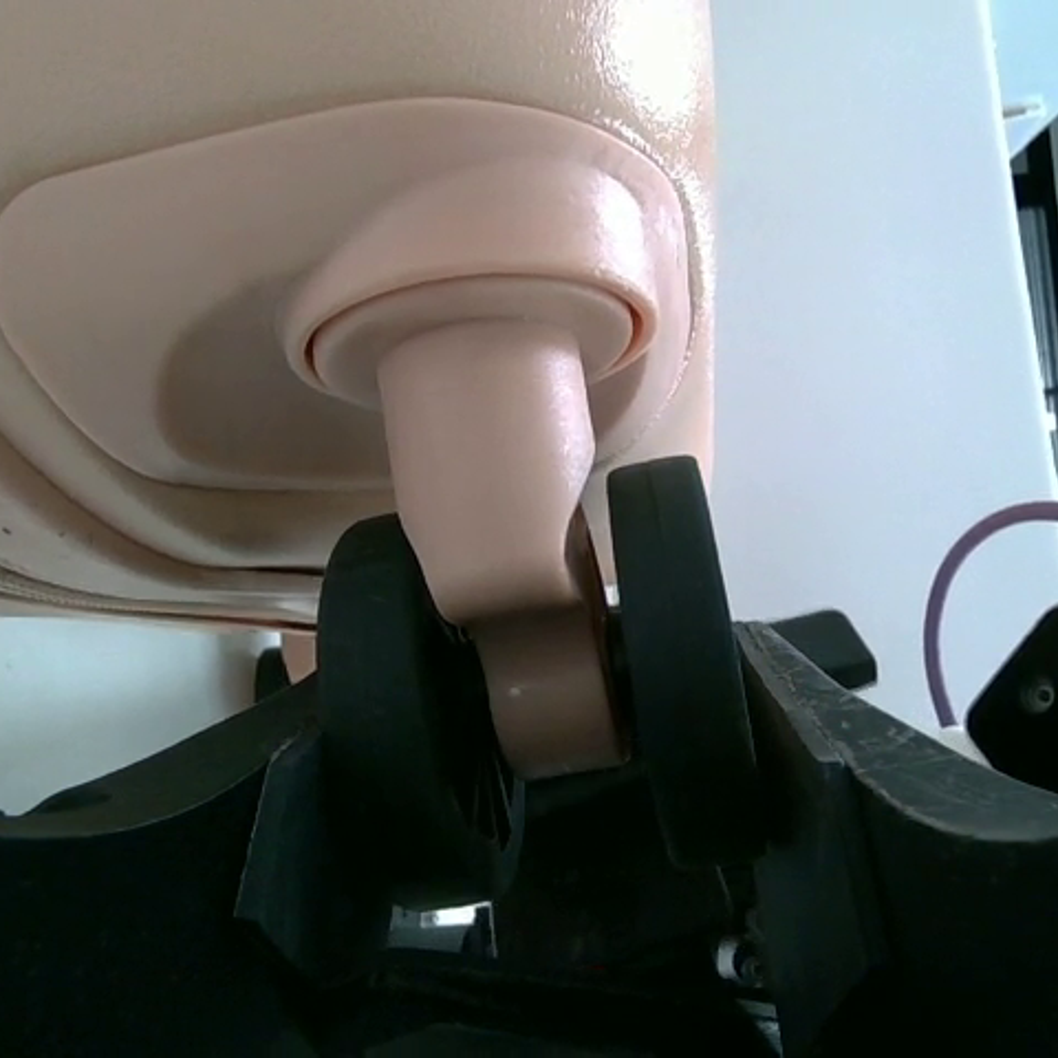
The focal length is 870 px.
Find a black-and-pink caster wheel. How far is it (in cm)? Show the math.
Location: (671, 640)
Edges: (650, 461), (713, 862)
Apparent size = sqrt((713 - 650)**2 + (862 - 461)**2) = 406 px
Actual size ~ 4.7 cm
Distance from the camera = focal length * actual size / apparent size = 870 * 4.7 / 406 = 10.1 cm
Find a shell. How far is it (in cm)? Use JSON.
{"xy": [342, 179], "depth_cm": 8.1}
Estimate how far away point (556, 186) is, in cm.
8.4
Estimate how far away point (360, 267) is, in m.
0.083
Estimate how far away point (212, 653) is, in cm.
38.8
